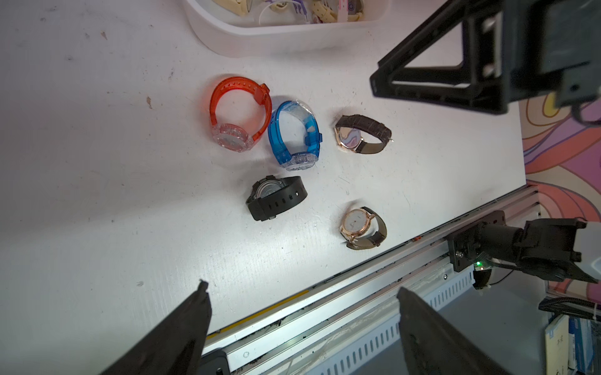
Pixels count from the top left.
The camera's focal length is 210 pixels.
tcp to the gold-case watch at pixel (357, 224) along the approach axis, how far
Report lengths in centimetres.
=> 16.4
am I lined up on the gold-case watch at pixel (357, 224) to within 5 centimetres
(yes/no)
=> No
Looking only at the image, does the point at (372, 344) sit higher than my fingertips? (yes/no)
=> No
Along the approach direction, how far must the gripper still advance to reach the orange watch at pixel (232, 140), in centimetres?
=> 14.6
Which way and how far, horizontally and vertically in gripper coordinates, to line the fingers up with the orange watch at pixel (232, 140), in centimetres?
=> left by 7.0 / up by 2.9
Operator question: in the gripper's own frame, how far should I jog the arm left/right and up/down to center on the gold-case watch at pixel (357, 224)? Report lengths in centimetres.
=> right by 7.4 / down by 8.2
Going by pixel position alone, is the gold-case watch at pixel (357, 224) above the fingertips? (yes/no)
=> Yes
